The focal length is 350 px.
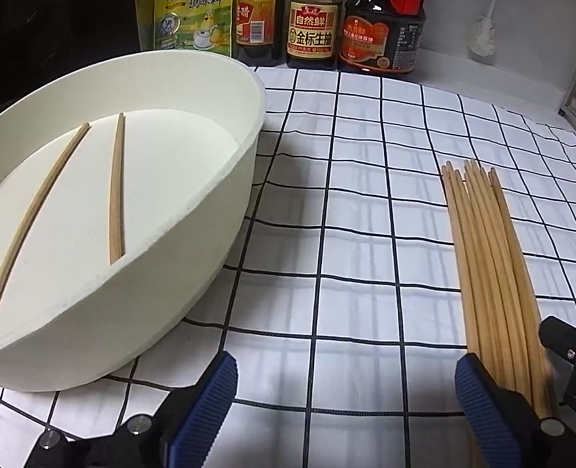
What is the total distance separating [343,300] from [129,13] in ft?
1.562

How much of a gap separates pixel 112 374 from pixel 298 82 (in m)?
0.329

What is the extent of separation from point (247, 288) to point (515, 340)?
0.162m

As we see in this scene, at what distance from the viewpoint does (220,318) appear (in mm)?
181

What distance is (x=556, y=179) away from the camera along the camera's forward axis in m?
0.277

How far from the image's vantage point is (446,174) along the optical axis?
0.266 metres

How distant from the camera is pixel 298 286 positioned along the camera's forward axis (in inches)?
7.69

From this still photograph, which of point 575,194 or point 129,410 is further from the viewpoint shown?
point 575,194

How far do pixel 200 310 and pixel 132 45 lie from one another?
0.432 meters

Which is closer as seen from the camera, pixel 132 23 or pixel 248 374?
pixel 248 374

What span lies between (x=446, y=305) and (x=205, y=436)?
15.7 cm

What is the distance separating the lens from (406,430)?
5.34 inches

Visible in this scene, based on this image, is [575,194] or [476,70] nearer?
[575,194]

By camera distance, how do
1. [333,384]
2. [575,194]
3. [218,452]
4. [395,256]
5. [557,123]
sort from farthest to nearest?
[557,123]
[575,194]
[395,256]
[333,384]
[218,452]

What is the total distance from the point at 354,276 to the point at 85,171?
224 mm

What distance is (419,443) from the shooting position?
13.1 centimetres

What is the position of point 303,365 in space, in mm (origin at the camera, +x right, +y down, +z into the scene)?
(6, 66, 163)

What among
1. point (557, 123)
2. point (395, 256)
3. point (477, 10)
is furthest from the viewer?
point (557, 123)

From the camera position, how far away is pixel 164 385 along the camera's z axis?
0.152m

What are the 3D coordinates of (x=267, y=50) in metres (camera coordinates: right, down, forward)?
(-0.037, -0.247, 0.417)

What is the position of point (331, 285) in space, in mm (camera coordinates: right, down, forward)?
(25, 30, 195)

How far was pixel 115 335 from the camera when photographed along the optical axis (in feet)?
0.405

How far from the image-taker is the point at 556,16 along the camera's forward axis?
0.324 m
